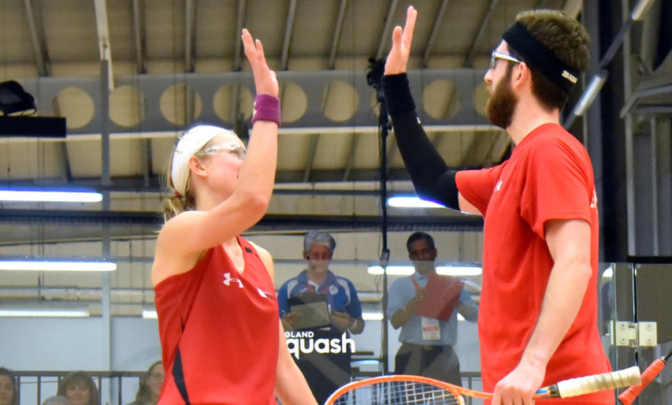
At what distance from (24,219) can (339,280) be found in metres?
18.0

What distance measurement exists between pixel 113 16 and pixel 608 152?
6.20m

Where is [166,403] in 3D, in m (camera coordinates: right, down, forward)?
(-0.38, 0.45, 4.64)

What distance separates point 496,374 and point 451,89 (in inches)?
968

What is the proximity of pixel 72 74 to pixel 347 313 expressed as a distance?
17616 mm

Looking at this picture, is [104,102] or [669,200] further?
[104,102]

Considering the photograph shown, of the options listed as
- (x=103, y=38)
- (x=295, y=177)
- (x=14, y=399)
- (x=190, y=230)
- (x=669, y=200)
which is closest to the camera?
(x=190, y=230)

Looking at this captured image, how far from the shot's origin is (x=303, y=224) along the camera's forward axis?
97.0ft

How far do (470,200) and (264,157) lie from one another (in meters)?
0.98

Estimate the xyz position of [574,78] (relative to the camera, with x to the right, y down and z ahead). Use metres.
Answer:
(0.57, -0.30, 4.95)

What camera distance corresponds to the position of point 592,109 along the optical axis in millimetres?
24312

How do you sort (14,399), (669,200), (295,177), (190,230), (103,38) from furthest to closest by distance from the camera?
(295,177)
(103,38)
(669,200)
(14,399)
(190,230)

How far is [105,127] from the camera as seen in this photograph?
92.9ft

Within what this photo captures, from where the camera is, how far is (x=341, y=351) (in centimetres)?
1064

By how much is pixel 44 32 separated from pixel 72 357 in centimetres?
1551

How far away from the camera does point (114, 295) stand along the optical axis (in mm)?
11109

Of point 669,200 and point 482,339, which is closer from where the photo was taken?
point 482,339

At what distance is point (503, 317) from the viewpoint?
4.60 meters

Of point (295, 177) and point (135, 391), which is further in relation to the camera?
point (295, 177)

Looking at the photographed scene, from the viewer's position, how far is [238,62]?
27750mm

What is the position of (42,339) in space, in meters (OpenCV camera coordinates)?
(-1.49, 0.70, 10.51)

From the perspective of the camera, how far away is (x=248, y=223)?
4.61 meters

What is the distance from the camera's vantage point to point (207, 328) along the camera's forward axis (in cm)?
472
